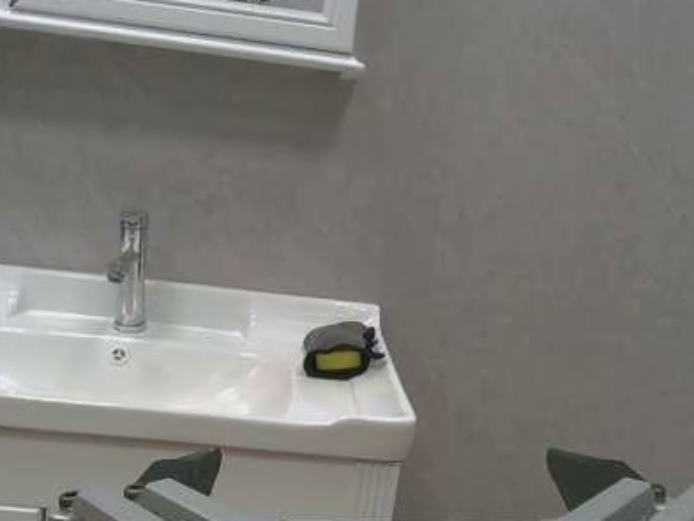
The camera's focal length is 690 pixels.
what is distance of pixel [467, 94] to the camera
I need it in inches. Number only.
36.8
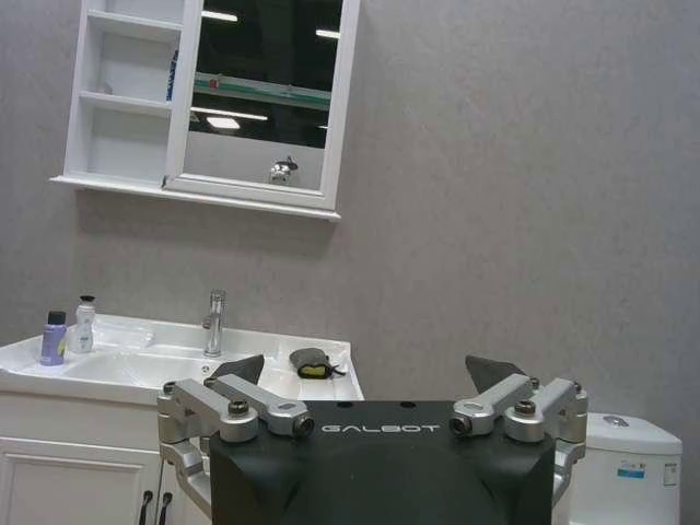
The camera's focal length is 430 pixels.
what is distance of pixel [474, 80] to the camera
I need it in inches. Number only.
50.6
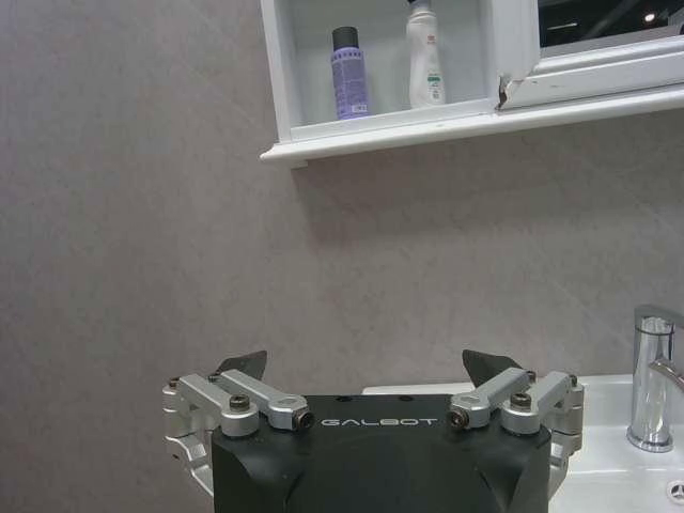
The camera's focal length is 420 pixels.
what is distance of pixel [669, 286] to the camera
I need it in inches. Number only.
23.1
